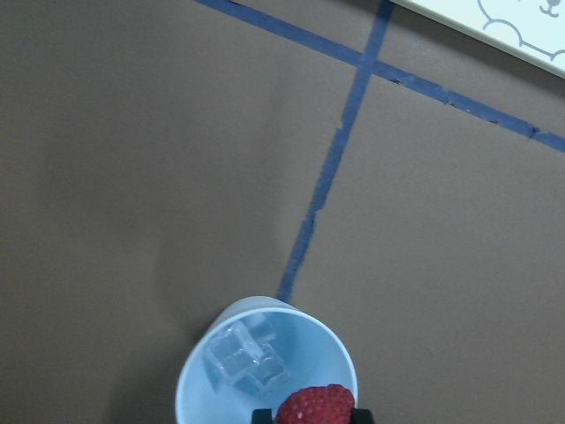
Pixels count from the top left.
How far does the camera sit from pixel [154, 169]? Say it as you would aloud. Answer: Twenty-five centimetres
Need depth of pixel [296, 132] from the camera. Say it as you would aloud. Answer: Twenty-six centimetres
Is pixel [546, 383] located more distant from the camera compared to pixel [24, 390]? Answer: Yep
Guess how far pixel [185, 94] is from the lens. Say it as you would aloud. Answer: Twenty-five centimetres
What's the distance between pixel [546, 383] and pixel [24, 390]? Say it as you would aloud. Answer: Thirty-four centimetres
How far from pixel [139, 153] is pixel [185, 94]? Say it as you would aloud. Answer: Five centimetres
